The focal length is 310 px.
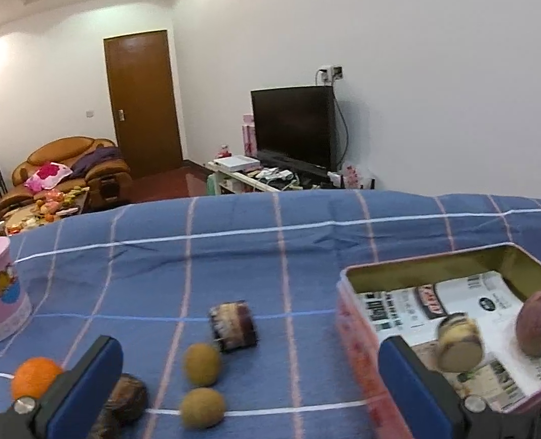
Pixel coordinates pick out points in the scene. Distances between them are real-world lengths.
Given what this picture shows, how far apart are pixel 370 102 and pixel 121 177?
2537mm

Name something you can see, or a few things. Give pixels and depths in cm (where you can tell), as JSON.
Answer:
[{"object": "purple round fruit", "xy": [540, 322]}, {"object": "dark brown fruit", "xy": [129, 396], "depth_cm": 15.1}, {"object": "pink tin tray", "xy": [364, 360], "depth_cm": 16.7}]

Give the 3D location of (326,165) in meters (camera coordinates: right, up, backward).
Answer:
(0.295, 0.285, -1.605)

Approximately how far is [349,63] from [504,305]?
1511 mm

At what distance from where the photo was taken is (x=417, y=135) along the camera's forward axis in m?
1.220

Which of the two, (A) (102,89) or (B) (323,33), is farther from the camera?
(A) (102,89)

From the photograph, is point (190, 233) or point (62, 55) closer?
point (190, 233)

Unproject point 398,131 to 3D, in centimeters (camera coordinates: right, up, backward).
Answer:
(58.8, 41.3, -130.6)

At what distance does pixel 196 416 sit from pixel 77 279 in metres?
0.230

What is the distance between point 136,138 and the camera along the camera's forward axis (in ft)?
12.739

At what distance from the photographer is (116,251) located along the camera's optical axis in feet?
0.991

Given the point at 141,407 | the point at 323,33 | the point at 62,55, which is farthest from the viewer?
the point at 62,55

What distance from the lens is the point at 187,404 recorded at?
14.9 centimetres

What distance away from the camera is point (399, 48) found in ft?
3.762

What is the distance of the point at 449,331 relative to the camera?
17.0 centimetres

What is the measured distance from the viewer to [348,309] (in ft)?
0.644

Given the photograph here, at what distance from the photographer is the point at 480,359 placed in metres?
0.161

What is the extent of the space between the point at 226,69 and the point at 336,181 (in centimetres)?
184.1
